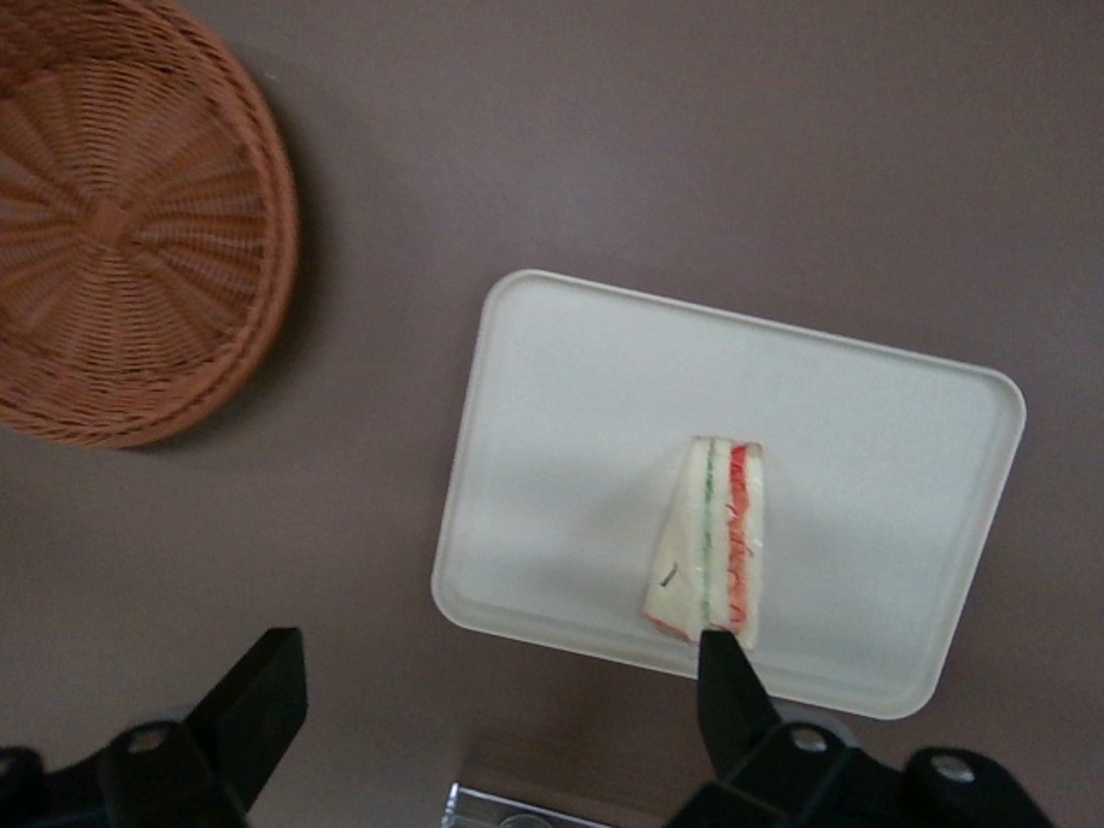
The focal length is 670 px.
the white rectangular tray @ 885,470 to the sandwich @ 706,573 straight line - 14.9 cm
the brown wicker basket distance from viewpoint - 45.5 cm
